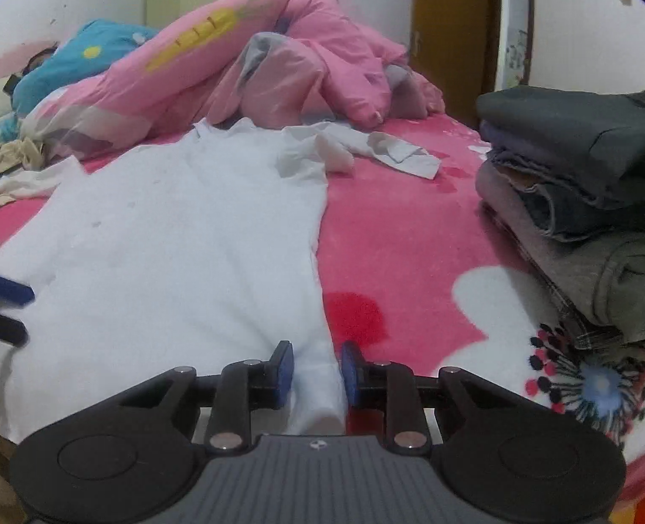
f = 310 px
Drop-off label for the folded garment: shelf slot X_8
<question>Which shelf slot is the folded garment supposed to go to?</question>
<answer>The folded garment goes to shelf slot X_8.</answer>
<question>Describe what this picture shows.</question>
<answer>A black gripper with blue-tipped fingers is at a white garment spread out on a pink patterned bed, with a stack of folded dark clothes on the right and a bunched pink quilt behind.</answer>
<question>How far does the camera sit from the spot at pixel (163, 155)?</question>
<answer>Roughly 451 millimeters from the viewpoint.</answer>
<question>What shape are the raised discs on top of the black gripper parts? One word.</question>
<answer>Round</answer>
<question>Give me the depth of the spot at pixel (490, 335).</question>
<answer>I'd estimate 162 millimeters.</answer>
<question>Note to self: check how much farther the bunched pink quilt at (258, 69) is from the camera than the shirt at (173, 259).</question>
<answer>Looks like 324 millimeters.</answer>
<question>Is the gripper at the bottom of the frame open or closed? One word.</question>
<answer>Closed</answer>
